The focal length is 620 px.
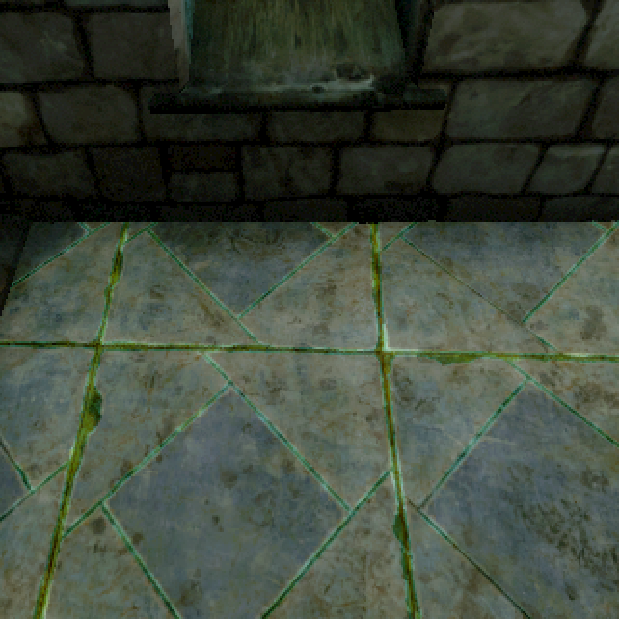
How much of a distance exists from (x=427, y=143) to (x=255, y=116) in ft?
2.39

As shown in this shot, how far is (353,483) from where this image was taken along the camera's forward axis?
236 cm

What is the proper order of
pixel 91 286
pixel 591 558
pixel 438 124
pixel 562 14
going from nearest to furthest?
pixel 562 14 < pixel 591 558 < pixel 438 124 < pixel 91 286

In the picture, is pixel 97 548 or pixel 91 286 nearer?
pixel 97 548

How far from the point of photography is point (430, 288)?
9.26 ft

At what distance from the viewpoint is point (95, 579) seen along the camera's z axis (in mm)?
2138

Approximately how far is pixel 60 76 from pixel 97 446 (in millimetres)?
1420

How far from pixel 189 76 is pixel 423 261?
4.37ft

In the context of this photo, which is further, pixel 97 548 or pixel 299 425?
pixel 299 425

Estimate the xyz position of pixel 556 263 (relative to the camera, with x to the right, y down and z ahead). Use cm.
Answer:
(107, -24, 293)

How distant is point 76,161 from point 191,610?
176cm

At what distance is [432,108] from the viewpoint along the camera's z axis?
240 cm

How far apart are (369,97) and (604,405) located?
56.9 inches

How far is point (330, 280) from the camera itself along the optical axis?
111 inches

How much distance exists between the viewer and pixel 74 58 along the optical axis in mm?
2104

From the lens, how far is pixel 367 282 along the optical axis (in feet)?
9.25

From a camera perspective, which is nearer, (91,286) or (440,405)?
(440,405)

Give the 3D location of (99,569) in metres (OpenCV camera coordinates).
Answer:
(-0.71, 0.84, 2.15)

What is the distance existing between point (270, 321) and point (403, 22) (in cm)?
134

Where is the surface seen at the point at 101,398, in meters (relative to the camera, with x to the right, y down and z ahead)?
(-0.83, 0.34, 2.45)

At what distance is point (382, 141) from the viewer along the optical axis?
256 centimetres

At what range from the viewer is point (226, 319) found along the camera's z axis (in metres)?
2.68

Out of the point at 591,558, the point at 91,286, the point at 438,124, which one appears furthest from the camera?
the point at 91,286
